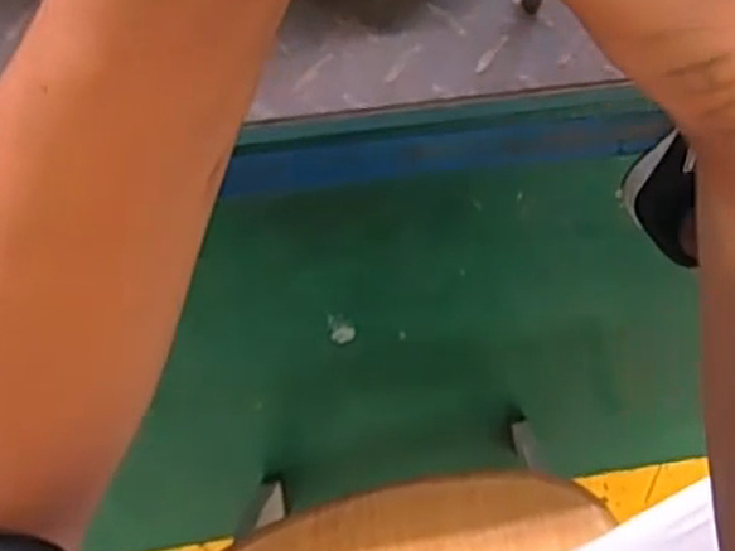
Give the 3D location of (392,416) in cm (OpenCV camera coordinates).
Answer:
(3.5, 16.8, 113.4)

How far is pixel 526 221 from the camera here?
3.712 ft

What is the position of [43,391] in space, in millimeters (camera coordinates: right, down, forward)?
(-87, 31, 280)

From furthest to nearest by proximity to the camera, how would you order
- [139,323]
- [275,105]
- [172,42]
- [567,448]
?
[567,448]
[275,105]
[139,323]
[172,42]

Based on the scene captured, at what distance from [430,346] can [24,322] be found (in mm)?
895

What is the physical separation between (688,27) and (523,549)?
51.8 cm

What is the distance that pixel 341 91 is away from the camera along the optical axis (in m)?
0.42

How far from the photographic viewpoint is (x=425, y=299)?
113.9 centimetres

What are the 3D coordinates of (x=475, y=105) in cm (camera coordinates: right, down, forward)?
(5.1, -7.9, 42.2)

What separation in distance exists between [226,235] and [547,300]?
0.39 m

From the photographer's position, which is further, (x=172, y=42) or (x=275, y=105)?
(x=275, y=105)

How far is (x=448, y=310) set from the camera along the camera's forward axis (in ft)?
3.73

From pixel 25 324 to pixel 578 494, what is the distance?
1.679 feet

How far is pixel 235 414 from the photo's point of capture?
1.13 meters

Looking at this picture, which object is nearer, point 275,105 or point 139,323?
point 139,323

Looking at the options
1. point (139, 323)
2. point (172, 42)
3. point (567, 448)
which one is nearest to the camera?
point (172, 42)

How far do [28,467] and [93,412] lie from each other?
0.076 feet

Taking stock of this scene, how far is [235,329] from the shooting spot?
3.687 ft

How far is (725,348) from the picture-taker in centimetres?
31.9

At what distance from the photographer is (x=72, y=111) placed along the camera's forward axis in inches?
8.37

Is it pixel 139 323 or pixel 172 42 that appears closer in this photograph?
pixel 172 42

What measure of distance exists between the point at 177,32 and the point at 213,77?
2.4 centimetres

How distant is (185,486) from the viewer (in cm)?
113.3
